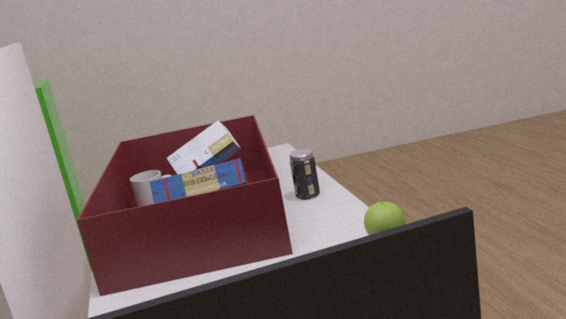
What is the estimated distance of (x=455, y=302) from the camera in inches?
37.50

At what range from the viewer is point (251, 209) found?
3.771 feet

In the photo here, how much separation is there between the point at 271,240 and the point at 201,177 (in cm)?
26.6

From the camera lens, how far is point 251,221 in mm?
1156

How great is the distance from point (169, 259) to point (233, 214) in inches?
6.25

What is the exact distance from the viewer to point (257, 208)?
3.774ft

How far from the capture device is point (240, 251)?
117.2 centimetres

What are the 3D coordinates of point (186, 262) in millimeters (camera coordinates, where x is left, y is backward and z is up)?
(195, -1163, -208)

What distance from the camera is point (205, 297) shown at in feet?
2.708

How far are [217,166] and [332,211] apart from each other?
29.2cm

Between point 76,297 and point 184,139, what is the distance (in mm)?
528

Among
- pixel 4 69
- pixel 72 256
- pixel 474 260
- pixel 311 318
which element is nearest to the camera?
pixel 311 318

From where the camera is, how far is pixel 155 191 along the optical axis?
1.334 m

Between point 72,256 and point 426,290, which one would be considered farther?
point 72,256

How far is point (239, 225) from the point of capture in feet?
3.791

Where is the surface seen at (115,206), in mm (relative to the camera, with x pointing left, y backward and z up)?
(419, -1433, -118)

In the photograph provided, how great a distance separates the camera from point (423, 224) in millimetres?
900

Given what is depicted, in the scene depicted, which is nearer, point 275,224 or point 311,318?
point 311,318

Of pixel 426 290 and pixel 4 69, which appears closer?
pixel 426 290

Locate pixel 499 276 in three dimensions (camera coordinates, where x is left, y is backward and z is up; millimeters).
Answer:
(-895, -2366, -481)

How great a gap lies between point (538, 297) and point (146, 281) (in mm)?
1637

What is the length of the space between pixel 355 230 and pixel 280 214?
18.7cm

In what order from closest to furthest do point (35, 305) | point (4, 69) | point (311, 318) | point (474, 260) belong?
point (311, 318)
point (474, 260)
point (35, 305)
point (4, 69)
